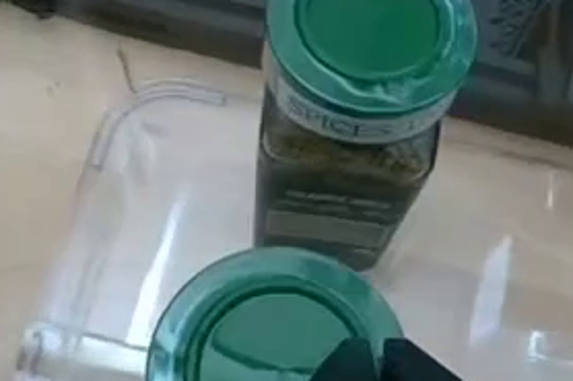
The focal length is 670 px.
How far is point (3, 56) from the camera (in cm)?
25.7
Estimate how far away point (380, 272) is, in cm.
24.0
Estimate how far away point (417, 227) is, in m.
0.248
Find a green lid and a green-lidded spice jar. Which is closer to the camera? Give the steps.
Green lid: at (260, 316), depth ~ 11.7 cm
Green-lidded spice jar: at (372, 40), depth ~ 14.1 cm
Comparison: 11.7 < 14.1
Answer: green lid
